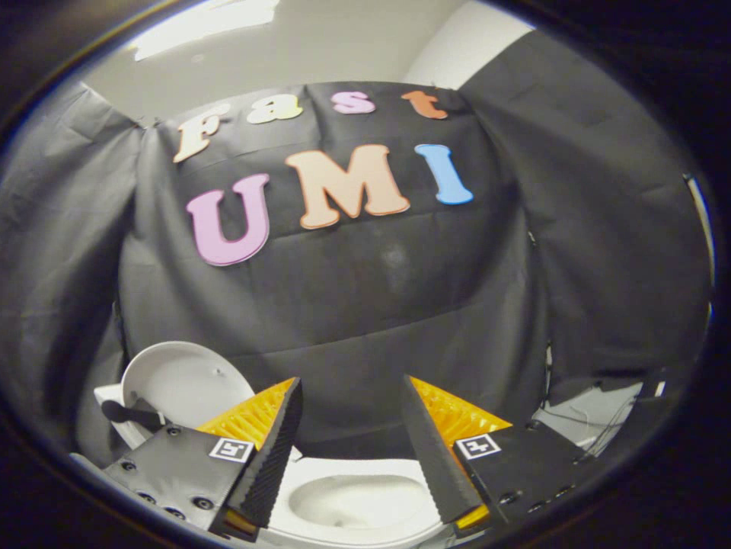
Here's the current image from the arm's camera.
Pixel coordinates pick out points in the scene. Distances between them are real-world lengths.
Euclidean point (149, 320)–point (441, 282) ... 98.9 centimetres.
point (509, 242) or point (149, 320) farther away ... Point (509, 242).
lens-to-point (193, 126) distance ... 68.5 centimetres.
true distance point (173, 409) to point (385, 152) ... 100.2 centimetres.
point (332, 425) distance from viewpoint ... 62.6 centimetres.
